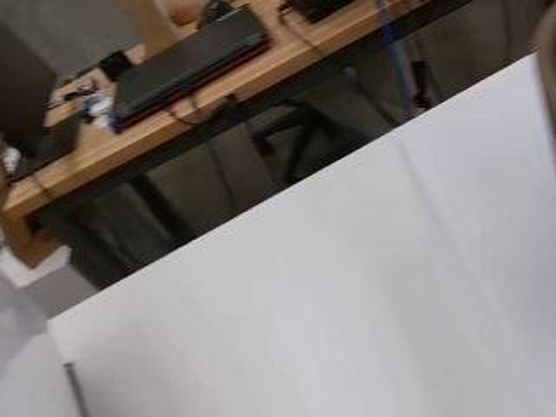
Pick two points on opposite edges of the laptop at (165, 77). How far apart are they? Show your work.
True size ≈ 33.3 cm
Edge pixels: (111, 109), (261, 24)
Size in the image = sqrt((261 - 111)^2 + (109 - 24)^2) = 172 px
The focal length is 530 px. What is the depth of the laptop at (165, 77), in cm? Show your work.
Depth = focal length * true size / size in the image = 530 * 33.3 / 172 = 102.6 cm
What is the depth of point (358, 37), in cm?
92.4
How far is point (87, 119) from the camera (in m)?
1.150
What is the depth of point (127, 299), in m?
0.542
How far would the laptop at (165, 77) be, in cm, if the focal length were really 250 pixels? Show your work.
Depth = focal length * true size / size in the image = 250 * 33.3 / 172 = 48.4 cm
